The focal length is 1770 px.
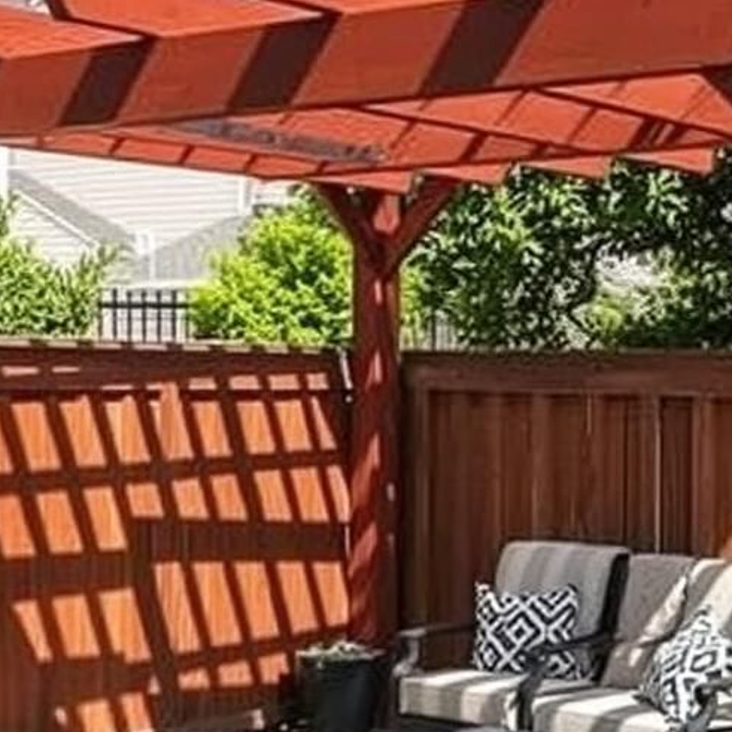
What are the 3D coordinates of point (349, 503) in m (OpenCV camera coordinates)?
(-0.08, 0.66, 8.54)

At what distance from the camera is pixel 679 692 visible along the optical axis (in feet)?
20.6

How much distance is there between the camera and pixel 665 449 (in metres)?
7.38

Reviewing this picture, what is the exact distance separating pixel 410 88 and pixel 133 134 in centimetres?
220

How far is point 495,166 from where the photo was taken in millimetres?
7463

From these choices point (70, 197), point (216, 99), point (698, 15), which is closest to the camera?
point (698, 15)

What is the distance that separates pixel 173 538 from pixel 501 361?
1.67 metres

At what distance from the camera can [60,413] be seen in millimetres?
7276

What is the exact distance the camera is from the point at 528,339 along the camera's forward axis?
9464 mm

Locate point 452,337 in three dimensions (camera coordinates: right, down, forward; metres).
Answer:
(0.53, -0.17, 10.80)

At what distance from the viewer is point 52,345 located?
7.22 m

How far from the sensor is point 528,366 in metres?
7.87

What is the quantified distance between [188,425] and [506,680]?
194 centimetres

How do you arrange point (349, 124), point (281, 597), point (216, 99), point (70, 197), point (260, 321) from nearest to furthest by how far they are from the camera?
point (216, 99) → point (349, 124) → point (281, 597) → point (260, 321) → point (70, 197)

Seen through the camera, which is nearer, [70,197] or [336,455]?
[336,455]

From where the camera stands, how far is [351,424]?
8560 mm

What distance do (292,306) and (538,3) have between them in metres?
11.0

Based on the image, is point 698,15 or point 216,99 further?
point 216,99

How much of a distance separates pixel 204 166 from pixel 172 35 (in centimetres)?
251

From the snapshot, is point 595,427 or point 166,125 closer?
point 166,125

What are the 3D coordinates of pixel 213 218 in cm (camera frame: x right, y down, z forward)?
(-230, -223, 2690)

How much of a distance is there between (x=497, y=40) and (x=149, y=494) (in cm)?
377

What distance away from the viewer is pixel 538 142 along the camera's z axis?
22.1 ft
